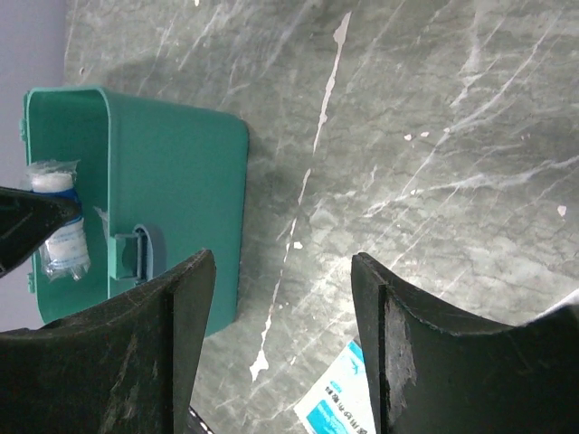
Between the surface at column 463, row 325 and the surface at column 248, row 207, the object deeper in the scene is the surface at column 248, row 207.
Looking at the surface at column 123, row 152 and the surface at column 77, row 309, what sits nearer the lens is the surface at column 123, row 152.
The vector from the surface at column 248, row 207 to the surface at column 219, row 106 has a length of 10.1 cm.
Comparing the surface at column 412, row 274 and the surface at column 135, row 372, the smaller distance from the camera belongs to the surface at column 135, row 372.
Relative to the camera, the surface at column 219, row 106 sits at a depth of 33.7 cm.
